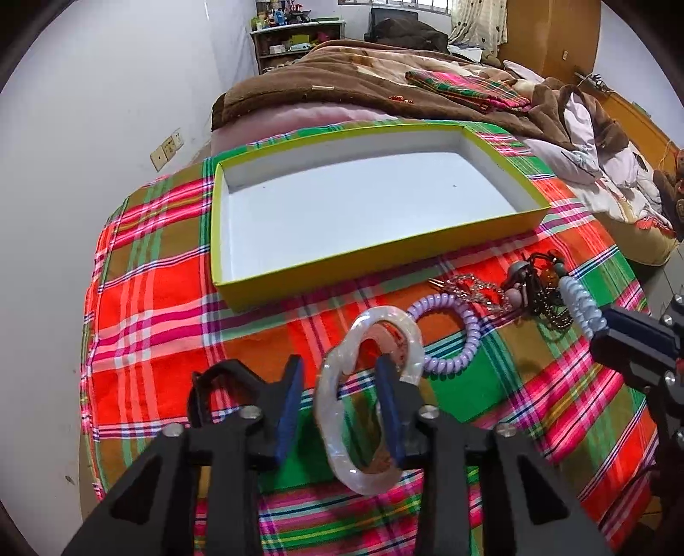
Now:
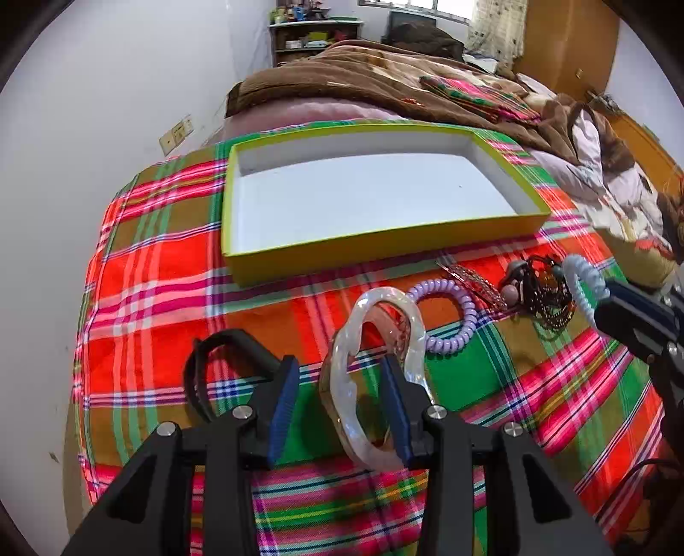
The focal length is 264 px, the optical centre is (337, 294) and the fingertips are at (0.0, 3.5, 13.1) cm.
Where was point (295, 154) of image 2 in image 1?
[284, 165]
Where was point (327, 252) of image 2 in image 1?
[321, 271]
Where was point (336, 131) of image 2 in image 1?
[325, 138]
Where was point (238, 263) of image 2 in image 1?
[231, 290]
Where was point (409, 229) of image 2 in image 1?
[405, 240]
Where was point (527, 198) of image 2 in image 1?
[524, 192]
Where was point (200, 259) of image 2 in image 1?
[193, 285]
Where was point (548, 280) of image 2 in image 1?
[551, 278]
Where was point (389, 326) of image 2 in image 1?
[389, 345]
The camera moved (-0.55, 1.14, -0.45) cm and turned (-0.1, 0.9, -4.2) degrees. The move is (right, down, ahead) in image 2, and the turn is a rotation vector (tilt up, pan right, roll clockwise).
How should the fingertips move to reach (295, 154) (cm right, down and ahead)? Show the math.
Match in image 1: (284, 165)
Lens distortion: too large to triangulate
Depth ≈ 23.7 cm
Right of the camera ≈ -4.3 cm
Down from the camera ≈ -14.1 cm
From the fingertips = (right, down, depth) − fingertips = (-4.3, -14.1, 23.7) − (0.0, 3.5, 13.1) = (-4.3, -17.6, 10.6) cm
Between the fingers? no
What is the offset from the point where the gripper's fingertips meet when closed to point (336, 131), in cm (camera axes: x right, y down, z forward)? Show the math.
Match in image 1: (325, 138)
Lens distortion: too large to triangulate
Depth ≈ 23.0 cm
Right of the camera ≈ -0.1 cm
Down from the camera ≈ -16.4 cm
From the fingertips = (right, down, depth) − fingertips = (-0.1, -16.4, 23.0) − (0.0, 3.5, 13.1) = (-0.1, -19.9, 9.9) cm
Between the fingers? no
